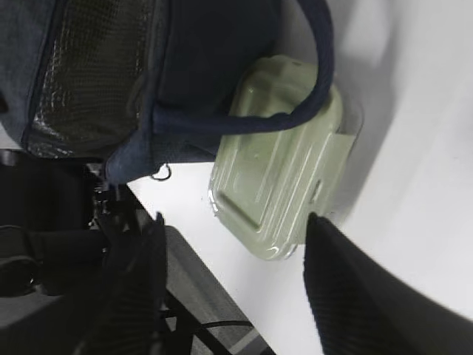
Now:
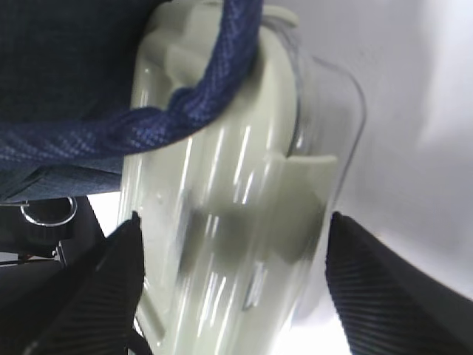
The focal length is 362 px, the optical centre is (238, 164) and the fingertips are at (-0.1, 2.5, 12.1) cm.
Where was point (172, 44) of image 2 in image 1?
[275, 80]
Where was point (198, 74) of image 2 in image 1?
[296, 96]
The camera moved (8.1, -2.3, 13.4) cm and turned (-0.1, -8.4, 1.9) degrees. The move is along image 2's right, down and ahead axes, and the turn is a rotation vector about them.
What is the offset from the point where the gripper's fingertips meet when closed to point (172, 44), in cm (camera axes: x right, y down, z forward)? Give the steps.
Match in image 1: (275, 80)
Lens distortion: small
Without the rotation = (275, 80) rotated by (0.1, 8.4, -1.9) degrees = (327, 75)
Parallax in x = 327 - 172 = 155 px
Pixels from centre = 327 - 238 = 89 px
Depth = (focal length × move right - pixels from centre × move ahead) / parallax = (362 × 8.1 - 89 × 13.4) / 155 = (2932.2 - 1192.6) / 155 = 1739.6 / 155 = 11.2 cm
Right of the camera = (x - centre x) × depth / focal length = (172 - 238) × 11.2 / 362 = -2.0 cm
Down from the camera = (y - centre y) × depth / focal length = (44 - 164) × 11.2 / 362 = -3.7 cm
From the fingertips = (right, down, depth) - fingertips = (-2.0, -3.7, 11.2) - (-0.1, 2.5, 12.1) = (-1.9, -6.2, -0.9) cm
Between the fingers? no
